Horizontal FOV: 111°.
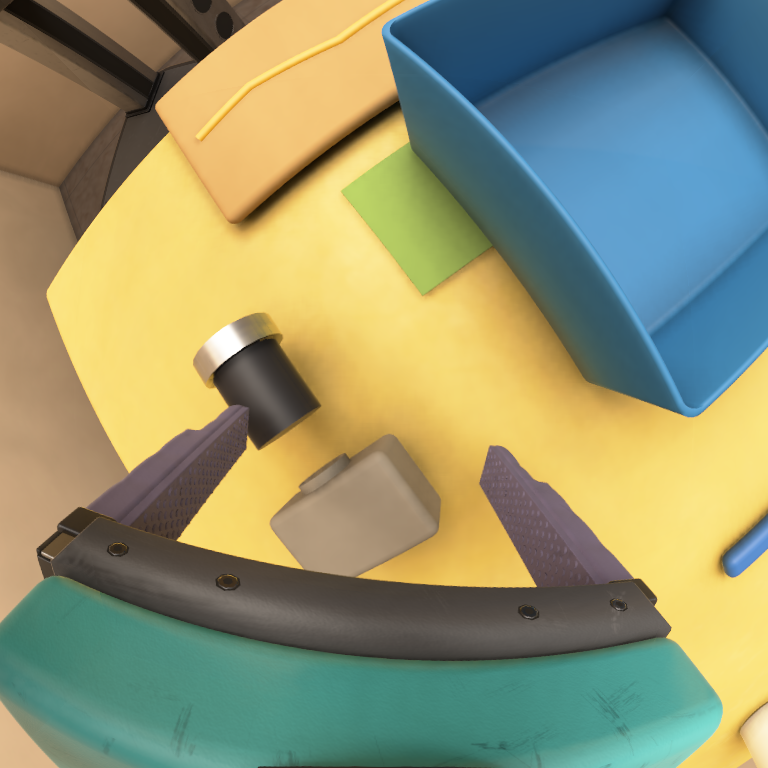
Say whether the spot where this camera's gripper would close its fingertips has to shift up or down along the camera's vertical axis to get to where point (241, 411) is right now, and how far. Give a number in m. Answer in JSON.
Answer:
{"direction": "up", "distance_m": 0.020}

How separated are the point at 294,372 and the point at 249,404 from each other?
34 mm

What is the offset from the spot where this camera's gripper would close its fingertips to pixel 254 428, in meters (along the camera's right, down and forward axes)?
(-0.064, -0.009, 0.008)

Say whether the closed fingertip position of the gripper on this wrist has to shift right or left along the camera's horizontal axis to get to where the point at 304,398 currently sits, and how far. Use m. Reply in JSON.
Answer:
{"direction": "left", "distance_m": 0.037}

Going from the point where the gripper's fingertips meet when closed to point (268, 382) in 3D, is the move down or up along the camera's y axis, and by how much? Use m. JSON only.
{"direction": "up", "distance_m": 0.035}

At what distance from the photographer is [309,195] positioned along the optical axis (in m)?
0.271

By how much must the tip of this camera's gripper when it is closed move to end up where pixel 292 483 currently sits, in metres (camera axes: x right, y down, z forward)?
(-0.063, 0.044, 0.094)

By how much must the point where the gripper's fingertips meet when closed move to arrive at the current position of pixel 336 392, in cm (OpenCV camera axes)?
(-2.6, -2.8, 7.9)

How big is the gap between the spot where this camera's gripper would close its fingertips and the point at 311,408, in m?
0.042

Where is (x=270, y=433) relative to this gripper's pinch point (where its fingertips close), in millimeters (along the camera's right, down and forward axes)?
(-54, -7, 6)

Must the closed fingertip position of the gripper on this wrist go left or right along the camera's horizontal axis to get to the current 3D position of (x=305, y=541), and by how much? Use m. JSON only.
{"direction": "left", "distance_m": 0.038}

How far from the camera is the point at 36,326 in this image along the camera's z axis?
2.692ft

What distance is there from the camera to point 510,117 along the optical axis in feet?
0.772

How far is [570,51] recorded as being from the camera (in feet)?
0.694

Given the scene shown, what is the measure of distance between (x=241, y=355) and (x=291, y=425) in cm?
4.9

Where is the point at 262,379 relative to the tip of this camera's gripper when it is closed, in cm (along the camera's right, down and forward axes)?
(-5.9, -3.7, 0.7)

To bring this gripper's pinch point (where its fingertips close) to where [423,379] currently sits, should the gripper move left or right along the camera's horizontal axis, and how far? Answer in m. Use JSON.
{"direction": "right", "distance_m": 0.036}

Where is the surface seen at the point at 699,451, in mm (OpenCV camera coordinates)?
(252, 54, 242)

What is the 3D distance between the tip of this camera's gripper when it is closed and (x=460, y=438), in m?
0.092
